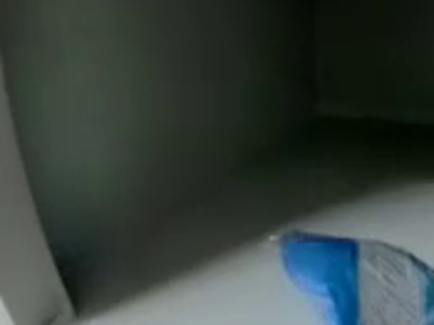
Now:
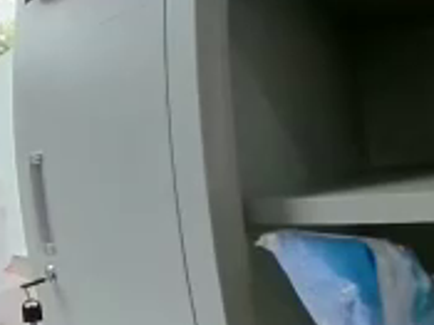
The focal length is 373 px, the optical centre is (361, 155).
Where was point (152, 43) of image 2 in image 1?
out of view
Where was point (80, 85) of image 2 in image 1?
out of view
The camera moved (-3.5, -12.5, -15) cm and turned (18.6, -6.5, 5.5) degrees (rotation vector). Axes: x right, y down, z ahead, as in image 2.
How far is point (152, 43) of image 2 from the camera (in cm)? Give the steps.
Match in image 1: out of view, so can't triangulate
Estimated depth ≈ 25.4 cm
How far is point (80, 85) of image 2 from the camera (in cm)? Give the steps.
Match in image 1: out of view, so can't triangulate
Estimated depth ≈ 29.1 cm
